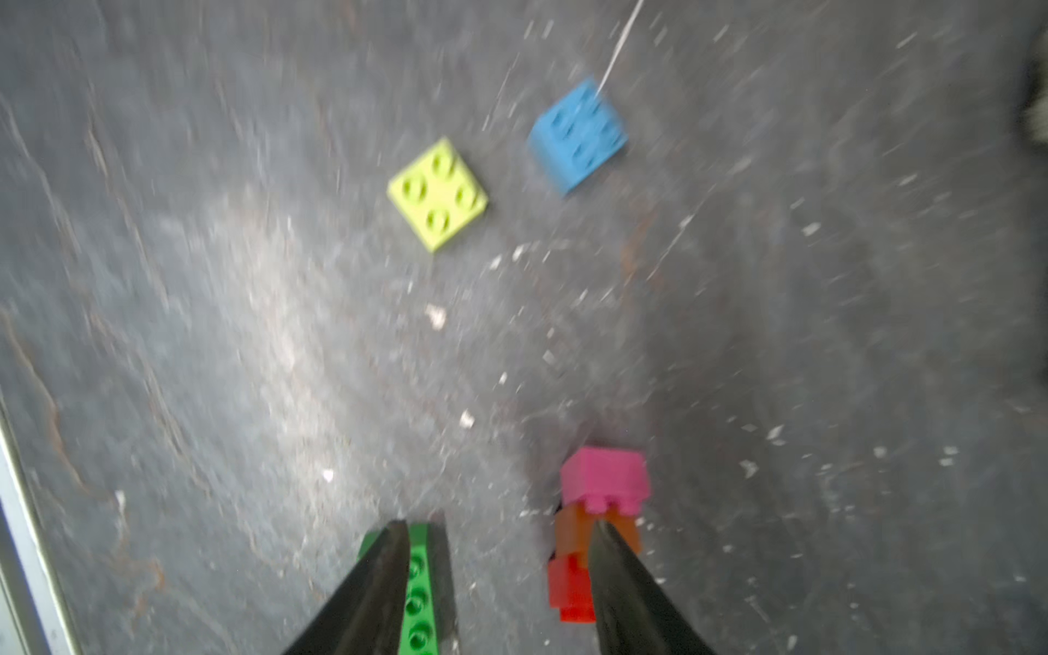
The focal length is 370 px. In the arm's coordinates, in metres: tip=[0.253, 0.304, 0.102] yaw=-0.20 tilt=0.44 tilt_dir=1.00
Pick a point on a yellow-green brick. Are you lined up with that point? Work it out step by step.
Yellow-green brick: pixel (438, 196)
Where the gripper would land: (476, 422)
Offset right in the picture ≈ -0.018 m
Offset up in the picture ≈ 0.100 m
Picture right, in the arm's axes = (cos(yaw), sin(yaw)) = (cos(-0.20), sin(-0.20)) = (0.980, -0.199)
Picture up, in the arm's axes = (-sin(yaw), cos(yaw)) = (0.199, 0.980)
Move = offset right × picture right + offset up × picture up = -0.018 × (0.980, -0.199) + 0.100 × (0.199, 0.980) = (0.002, 0.102) m
Goal = tip + move = (0.253, 0.304) + (0.002, 0.102) = (0.255, 0.406) m
Length of the move = √(0.002² + 0.102²) = 0.102 m
Lined up (within 0.02 m)? 0.102 ≥ 0.02, so no
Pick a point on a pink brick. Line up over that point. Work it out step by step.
Pink brick: pixel (602, 474)
Where the gripper would land: (476, 422)
Offset right in the picture ≈ 0.055 m
Offset up in the picture ≈ -0.015 m
Picture right, in the arm's axes = (cos(yaw), sin(yaw)) = (cos(-0.20), sin(-0.20)) = (0.980, -0.199)
Picture up, in the arm's axes = (-sin(yaw), cos(yaw)) = (0.199, 0.980)
Move = offset right × picture right + offset up × picture up = 0.055 × (0.980, -0.199) + (-0.015) × (0.199, 0.980) = (0.051, -0.026) m
Goal = tip + move = (0.253, 0.304) + (0.051, -0.026) = (0.304, 0.278) m
Length of the move = √(0.051² + (-0.026)²) = 0.057 m
Lined up already (within 0.02 m)? 0.057 ≥ 0.02, so no
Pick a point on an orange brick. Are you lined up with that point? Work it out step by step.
Orange brick: pixel (573, 524)
Where the gripper would land: (476, 422)
Offset right in the picture ≈ 0.043 m
Offset up in the picture ≈ -0.037 m
Picture right, in the arm's axes = (cos(yaw), sin(yaw)) = (cos(-0.20), sin(-0.20)) = (0.980, -0.199)
Picture up, in the arm's axes = (-sin(yaw), cos(yaw)) = (0.199, 0.980)
Move = offset right × picture right + offset up × picture up = 0.043 × (0.980, -0.199) + (-0.037) × (0.199, 0.980) = (0.035, -0.045) m
Goal = tip + move = (0.253, 0.304) + (0.035, -0.045) = (0.288, 0.259) m
Length of the move = √(0.035² + (-0.045)²) = 0.057 m
Lined up (within 0.02 m)? 0.057 ≥ 0.02, so no
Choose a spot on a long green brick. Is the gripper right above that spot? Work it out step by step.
Long green brick: pixel (420, 619)
Where the gripper would land: (476, 422)
Offset right in the picture ≈ -0.028 m
Offset up in the picture ≈ -0.080 m
Picture right, in the arm's axes = (cos(yaw), sin(yaw)) = (cos(-0.20), sin(-0.20)) = (0.980, -0.199)
Picture up, in the arm's axes = (-sin(yaw), cos(yaw)) = (0.199, 0.980)
Move = offset right × picture right + offset up × picture up = -0.028 × (0.980, -0.199) + (-0.080) × (0.199, 0.980) = (-0.043, -0.073) m
Goal = tip + move = (0.253, 0.304) + (-0.043, -0.073) = (0.210, 0.231) m
Length of the move = √((-0.043)² + (-0.073)²) = 0.085 m
Lined up (within 0.02 m)? 0.085 ≥ 0.02, so no
